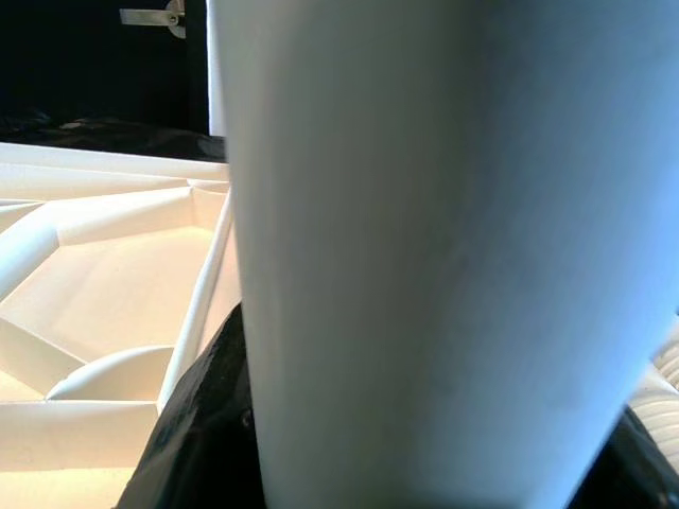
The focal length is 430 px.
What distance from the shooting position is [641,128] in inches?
1.73

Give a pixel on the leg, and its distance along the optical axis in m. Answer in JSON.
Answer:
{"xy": [424, 256], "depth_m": 0.049}

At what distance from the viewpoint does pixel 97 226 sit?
0.999ft

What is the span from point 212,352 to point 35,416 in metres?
0.121

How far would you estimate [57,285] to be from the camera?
0.242 meters

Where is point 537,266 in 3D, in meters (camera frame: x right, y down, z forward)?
(0.022, 0.002, 0.049)

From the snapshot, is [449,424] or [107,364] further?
[107,364]

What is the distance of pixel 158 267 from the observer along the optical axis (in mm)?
277

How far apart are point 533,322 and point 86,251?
0.989 ft

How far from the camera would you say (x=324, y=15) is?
0.147ft

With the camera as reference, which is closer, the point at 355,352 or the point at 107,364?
the point at 355,352

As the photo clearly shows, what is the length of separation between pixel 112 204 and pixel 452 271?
330 mm

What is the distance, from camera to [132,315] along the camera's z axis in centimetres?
22.5

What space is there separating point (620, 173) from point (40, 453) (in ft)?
0.590

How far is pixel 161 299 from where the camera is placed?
24.3cm

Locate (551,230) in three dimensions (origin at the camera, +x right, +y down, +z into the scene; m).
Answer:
(0.023, -0.002, 0.047)

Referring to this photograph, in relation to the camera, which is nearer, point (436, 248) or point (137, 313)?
point (436, 248)

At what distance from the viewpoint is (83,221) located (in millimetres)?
302
